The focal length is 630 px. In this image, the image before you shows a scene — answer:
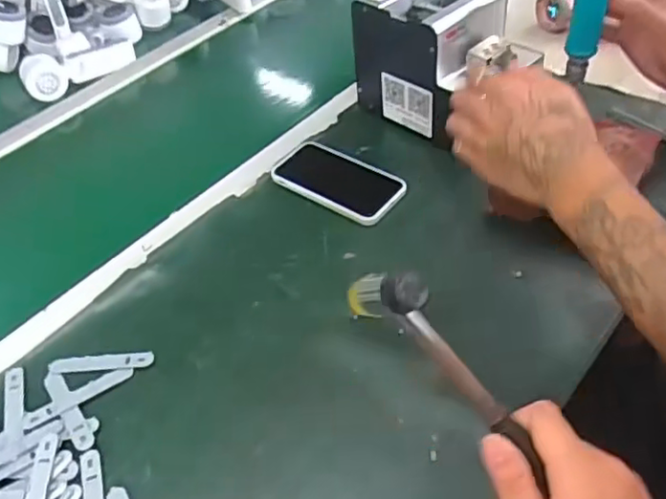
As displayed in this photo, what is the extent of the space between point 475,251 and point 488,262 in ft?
0.064

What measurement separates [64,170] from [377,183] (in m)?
0.648

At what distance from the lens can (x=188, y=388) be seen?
0.545m

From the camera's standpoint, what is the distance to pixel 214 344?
1.896 feet

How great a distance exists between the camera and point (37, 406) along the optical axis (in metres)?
0.537

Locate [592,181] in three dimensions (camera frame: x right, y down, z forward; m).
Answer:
(0.191, -0.050, 0.463)

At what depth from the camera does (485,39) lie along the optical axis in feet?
2.273

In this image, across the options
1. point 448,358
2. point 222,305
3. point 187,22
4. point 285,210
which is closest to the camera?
point 448,358

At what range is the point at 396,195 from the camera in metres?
0.672

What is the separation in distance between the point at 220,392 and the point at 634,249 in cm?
34.6

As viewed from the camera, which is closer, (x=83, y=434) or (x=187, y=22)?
(x=83, y=434)

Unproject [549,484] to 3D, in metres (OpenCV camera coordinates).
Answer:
(0.123, 0.134, 0.359)

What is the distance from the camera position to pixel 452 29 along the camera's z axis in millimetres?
659

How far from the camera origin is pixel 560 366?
1.706 feet

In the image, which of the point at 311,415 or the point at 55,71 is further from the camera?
the point at 55,71

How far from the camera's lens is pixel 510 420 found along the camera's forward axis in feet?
1.252

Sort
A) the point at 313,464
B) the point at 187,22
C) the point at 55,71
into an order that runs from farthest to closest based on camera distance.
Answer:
the point at 187,22
the point at 55,71
the point at 313,464

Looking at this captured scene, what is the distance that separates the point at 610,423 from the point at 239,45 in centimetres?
93.0

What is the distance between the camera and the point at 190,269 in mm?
627

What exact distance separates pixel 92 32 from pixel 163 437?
74.5cm

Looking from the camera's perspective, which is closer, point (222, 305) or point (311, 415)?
point (311, 415)

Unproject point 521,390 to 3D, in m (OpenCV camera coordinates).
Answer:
(0.157, 0.118, 0.526)

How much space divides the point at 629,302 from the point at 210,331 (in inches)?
13.98
